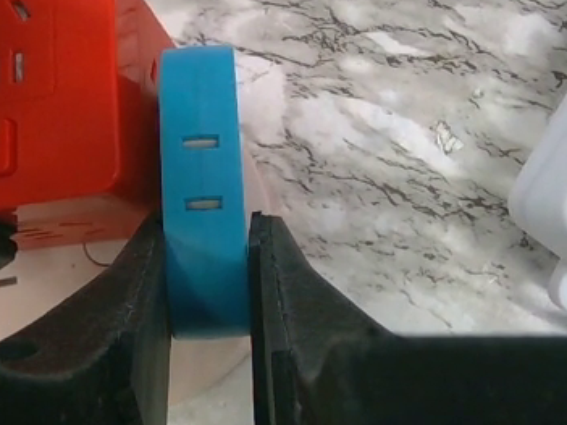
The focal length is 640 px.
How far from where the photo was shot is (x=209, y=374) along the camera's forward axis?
206mm

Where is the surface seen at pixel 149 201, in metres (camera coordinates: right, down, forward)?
(-0.031, -0.003, 0.146)

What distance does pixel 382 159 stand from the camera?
21.3 centimetres

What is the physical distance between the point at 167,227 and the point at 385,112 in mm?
113

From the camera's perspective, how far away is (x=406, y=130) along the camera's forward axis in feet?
0.698

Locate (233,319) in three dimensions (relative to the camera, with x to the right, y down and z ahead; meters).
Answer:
(-0.010, 0.021, 0.126)

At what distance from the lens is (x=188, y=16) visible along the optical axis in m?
0.225

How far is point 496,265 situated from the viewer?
205 mm

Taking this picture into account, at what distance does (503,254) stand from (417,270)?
27 mm

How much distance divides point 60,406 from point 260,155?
0.531 ft

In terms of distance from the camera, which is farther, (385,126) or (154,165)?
(385,126)

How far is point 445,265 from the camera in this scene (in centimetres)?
20.7

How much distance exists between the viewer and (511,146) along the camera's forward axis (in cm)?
20.9

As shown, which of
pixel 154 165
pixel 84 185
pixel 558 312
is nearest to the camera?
pixel 84 185

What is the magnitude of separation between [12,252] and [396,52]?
0.459 feet

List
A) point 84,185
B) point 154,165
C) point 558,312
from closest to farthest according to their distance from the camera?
point 84,185 → point 154,165 → point 558,312

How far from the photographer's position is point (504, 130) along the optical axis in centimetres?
21.0

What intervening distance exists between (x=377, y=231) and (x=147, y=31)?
0.098 meters

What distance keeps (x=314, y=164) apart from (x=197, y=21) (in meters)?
0.068

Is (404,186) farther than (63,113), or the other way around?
(404,186)

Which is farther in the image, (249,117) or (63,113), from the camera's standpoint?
(249,117)

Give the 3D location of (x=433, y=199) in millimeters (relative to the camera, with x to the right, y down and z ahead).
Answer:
(49, -5, 209)

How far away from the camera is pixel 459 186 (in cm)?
20.9
